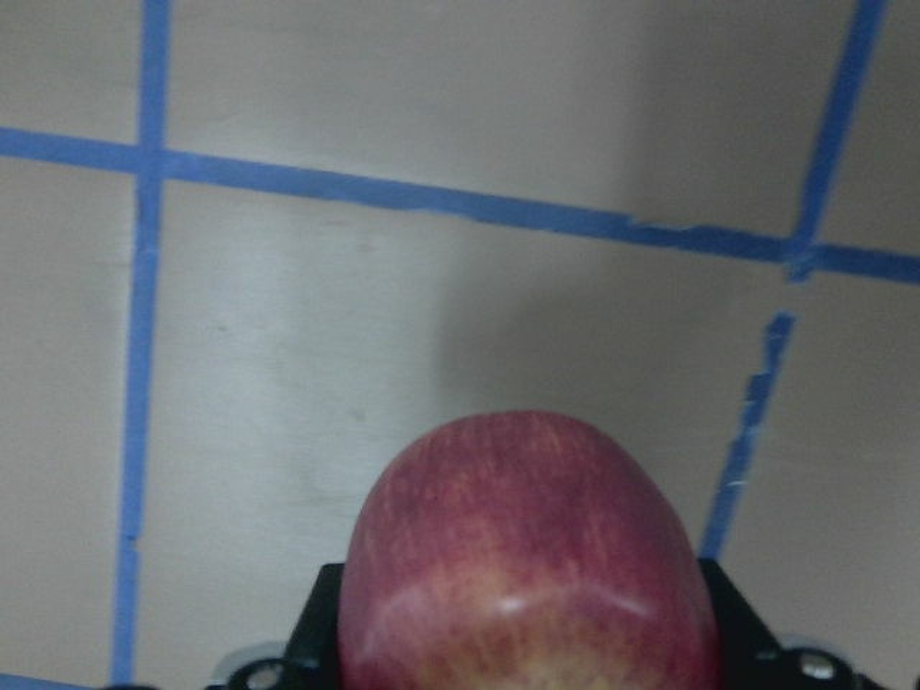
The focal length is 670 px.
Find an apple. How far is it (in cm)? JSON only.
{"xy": [522, 559], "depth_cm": 11.8}
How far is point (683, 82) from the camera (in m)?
0.228
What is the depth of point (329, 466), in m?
0.268
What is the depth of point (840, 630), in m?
0.282
